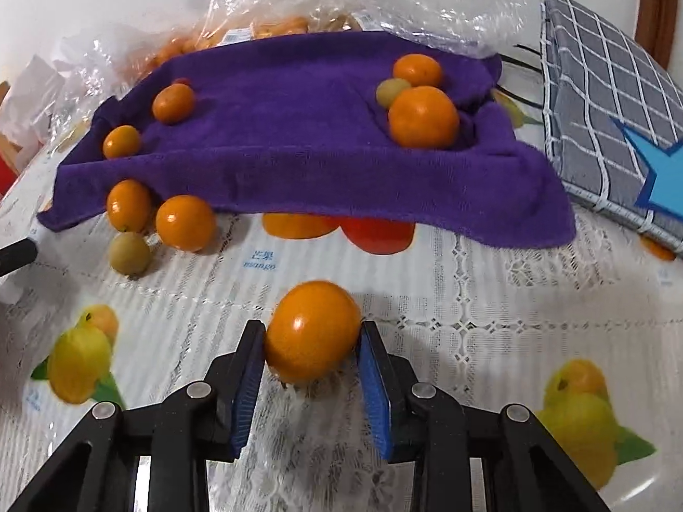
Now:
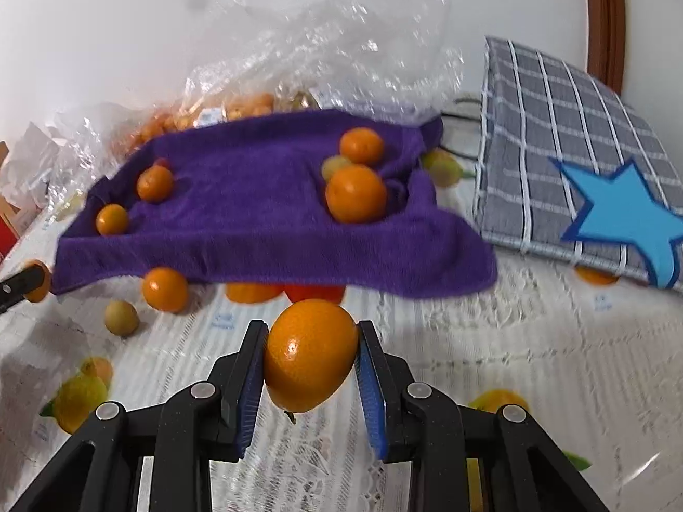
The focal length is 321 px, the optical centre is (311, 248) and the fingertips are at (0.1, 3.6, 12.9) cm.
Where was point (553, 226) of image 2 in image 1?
[627, 188]
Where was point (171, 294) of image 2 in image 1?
[193, 227]
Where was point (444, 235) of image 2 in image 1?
[532, 175]
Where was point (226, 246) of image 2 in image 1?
[270, 166]
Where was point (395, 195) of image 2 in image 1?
[462, 127]
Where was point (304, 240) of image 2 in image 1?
[369, 165]
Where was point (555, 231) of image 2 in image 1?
[629, 194]
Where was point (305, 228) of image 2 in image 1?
[369, 150]
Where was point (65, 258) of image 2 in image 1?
[65, 188]
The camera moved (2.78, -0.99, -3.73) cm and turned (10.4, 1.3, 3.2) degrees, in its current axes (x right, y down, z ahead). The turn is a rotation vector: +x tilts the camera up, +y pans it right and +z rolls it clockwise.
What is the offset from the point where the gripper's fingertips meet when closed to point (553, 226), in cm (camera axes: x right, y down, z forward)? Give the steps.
Match in image 1: (627, 188)
Lens distortion: too large to triangulate
Estimated depth ~ 16.7 cm
Right of the camera ~ 16.0 cm
Down from the camera ~ -1.5 cm
Offset = (right, down, depth) - fingertips = (16.0, -1.5, 16.7) - (0.1, 3.6, 12.9) = (15.9, -5.1, 3.8) cm
Between the fingers? no
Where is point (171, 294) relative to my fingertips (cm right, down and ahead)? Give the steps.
Match in image 1: (193, 227)
Lens distortion: too large to triangulate
Estimated depth ~ 19.4 cm
Right of the camera ~ -9.1 cm
Down from the camera ~ 3.0 cm
Offset = (right, down, depth) - fingertips = (-9.1, 3.0, 19.4) - (0.1, 3.6, 12.9) = (-9.2, -0.6, 6.5) cm
Between the fingers? no
